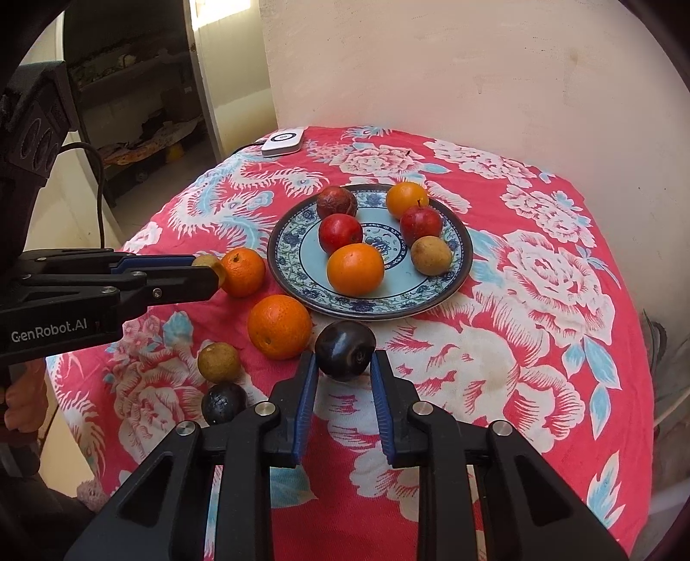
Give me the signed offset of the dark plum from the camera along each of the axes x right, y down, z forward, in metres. 0.000, 0.025, 0.110
